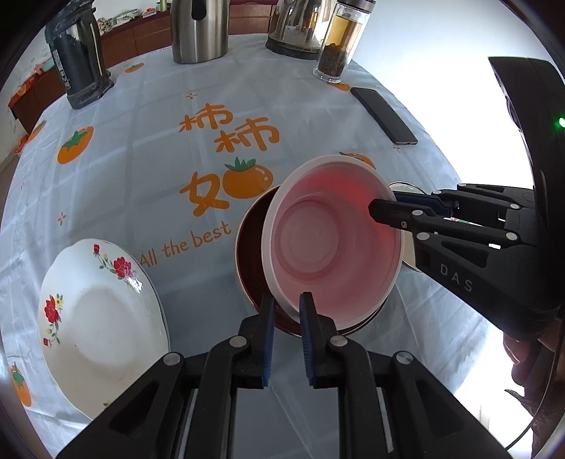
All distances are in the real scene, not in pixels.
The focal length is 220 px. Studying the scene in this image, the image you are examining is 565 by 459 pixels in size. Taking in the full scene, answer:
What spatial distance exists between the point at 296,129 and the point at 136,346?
322mm

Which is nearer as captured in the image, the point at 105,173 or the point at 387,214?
the point at 387,214

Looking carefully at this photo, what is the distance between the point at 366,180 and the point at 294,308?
103mm

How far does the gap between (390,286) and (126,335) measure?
23.1 centimetres

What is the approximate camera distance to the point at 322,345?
77 mm

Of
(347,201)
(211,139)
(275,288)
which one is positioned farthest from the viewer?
(211,139)

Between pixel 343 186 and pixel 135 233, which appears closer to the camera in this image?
pixel 343 186

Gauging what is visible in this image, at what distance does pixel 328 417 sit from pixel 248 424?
81 millimetres

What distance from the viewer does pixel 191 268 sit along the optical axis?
19.4cm

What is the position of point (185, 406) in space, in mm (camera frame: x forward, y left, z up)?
(55, 35, -58)

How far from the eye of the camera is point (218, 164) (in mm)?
236

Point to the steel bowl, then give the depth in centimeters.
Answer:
(253, 253), 15.1 centimeters

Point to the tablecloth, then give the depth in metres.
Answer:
(158, 148), 0.232 metres

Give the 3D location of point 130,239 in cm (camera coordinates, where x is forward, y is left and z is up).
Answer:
(19.1, 16.6, 0.4)

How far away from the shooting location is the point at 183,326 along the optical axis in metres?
0.18

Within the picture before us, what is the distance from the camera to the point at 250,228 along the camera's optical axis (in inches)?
6.17

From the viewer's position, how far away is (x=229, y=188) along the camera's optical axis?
0.23m

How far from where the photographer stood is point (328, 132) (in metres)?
0.29

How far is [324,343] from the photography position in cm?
7.8
